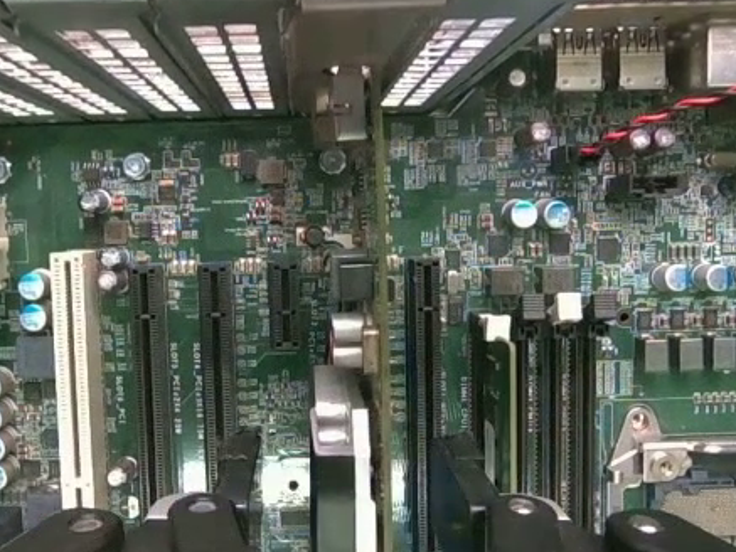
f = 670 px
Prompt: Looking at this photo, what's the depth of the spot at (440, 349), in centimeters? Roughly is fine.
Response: 20

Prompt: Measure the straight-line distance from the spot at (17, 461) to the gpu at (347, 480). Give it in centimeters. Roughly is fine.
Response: 12

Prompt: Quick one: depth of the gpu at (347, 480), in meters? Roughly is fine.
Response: 0.14

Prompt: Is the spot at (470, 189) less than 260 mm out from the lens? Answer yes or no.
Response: Yes.

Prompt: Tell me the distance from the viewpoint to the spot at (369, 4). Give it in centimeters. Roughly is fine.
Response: 9

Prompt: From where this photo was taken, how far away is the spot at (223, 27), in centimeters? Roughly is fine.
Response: 10

